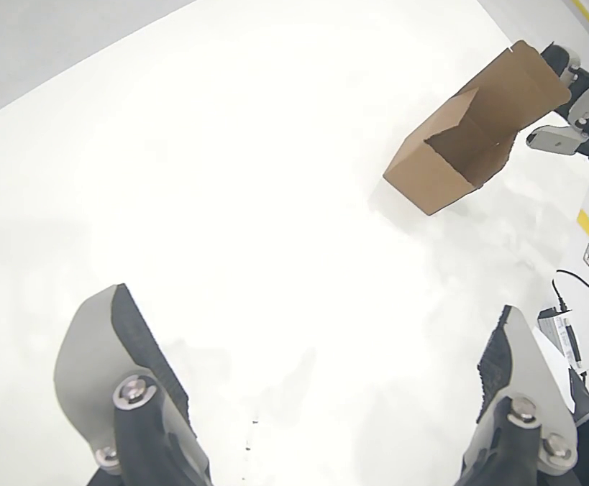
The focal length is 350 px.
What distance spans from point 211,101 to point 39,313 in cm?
25.4

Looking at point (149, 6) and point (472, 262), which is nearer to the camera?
point (472, 262)

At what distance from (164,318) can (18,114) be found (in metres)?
0.209

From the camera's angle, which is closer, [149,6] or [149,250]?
[149,250]

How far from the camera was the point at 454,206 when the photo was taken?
46.4 centimetres

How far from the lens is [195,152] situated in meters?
0.360

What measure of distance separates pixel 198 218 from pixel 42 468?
230 mm

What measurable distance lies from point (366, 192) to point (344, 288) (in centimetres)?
12.6

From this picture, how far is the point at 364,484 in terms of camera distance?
301mm

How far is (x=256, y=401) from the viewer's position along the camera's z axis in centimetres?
29.7

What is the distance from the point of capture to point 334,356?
0.337m

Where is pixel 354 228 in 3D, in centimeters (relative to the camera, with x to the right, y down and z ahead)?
(6.8, -1.6, 39.6)

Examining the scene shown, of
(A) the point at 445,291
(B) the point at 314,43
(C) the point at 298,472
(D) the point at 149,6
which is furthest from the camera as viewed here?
(D) the point at 149,6

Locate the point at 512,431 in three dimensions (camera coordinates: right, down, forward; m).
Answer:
(0.048, 0.041, 0.065)

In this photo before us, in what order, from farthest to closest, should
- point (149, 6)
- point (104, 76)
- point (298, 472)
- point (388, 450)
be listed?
point (149, 6), point (104, 76), point (388, 450), point (298, 472)

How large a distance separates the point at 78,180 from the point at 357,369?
30.7cm

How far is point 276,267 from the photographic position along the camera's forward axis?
348 millimetres

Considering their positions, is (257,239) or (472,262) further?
(472,262)

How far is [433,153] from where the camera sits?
368mm

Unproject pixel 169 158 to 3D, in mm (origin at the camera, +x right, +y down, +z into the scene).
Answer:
(-116, -78, 348)

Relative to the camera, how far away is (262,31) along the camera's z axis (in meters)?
0.440

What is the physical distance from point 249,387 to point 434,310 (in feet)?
0.783

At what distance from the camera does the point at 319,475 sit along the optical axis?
0.291 metres
